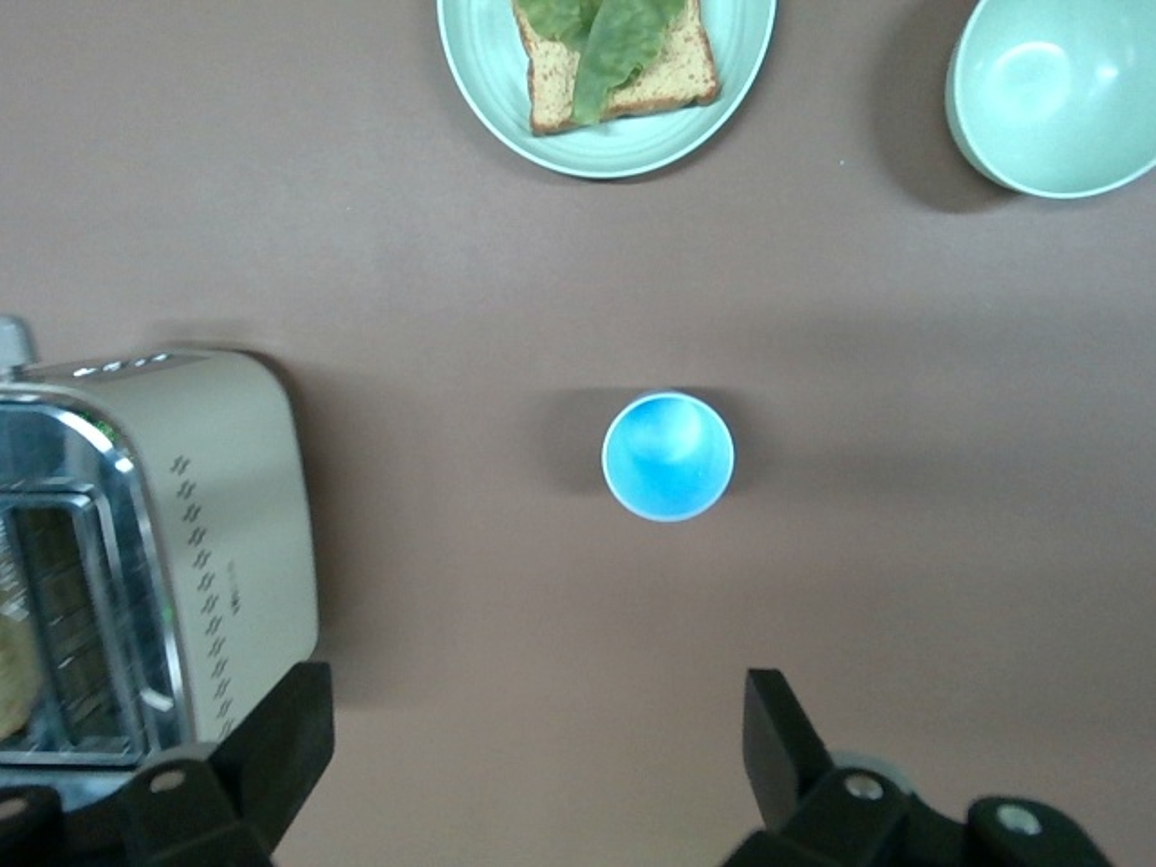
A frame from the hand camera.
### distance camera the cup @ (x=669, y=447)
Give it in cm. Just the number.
49.0

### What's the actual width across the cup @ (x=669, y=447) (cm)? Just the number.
8.2

